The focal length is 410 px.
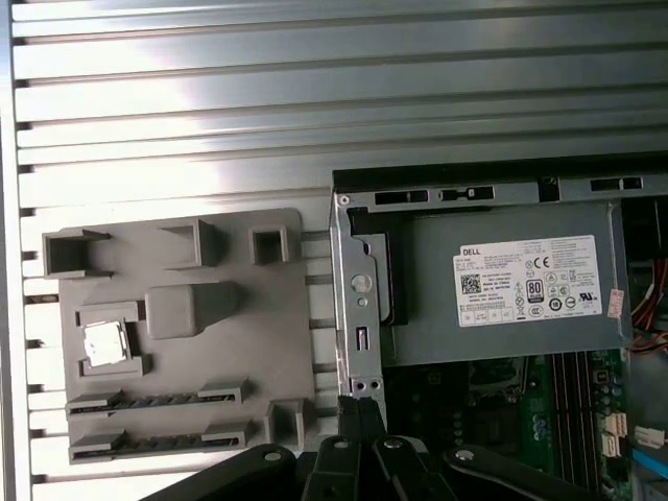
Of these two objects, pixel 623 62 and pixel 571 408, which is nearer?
pixel 571 408

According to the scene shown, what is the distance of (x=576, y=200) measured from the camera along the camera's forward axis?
0.691 feet

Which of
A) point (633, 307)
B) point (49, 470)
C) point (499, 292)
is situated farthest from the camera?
point (49, 470)

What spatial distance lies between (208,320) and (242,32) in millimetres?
277

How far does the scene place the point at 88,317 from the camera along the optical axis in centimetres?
35.4

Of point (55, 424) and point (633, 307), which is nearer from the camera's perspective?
point (633, 307)

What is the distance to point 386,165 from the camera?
1.263ft

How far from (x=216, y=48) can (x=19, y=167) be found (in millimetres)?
213

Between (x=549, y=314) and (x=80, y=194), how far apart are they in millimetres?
391

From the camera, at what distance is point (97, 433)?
359mm

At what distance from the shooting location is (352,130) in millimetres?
381

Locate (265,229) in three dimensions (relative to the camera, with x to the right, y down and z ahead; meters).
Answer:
(-0.055, -0.022, 0.333)

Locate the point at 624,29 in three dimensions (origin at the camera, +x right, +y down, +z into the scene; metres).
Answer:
(0.277, -0.216, 0.389)

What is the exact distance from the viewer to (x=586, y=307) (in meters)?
0.218

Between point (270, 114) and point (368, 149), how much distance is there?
0.316 ft

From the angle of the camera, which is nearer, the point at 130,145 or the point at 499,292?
the point at 499,292

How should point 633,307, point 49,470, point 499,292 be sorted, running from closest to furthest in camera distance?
point 499,292 < point 633,307 < point 49,470

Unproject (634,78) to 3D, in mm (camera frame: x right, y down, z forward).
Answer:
(285, -169, 388)

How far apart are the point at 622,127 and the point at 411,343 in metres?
0.333

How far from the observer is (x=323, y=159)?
380 millimetres

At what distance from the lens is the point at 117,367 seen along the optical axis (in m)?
0.353

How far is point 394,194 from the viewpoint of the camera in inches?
8.22

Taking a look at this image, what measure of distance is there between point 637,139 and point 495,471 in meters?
0.412
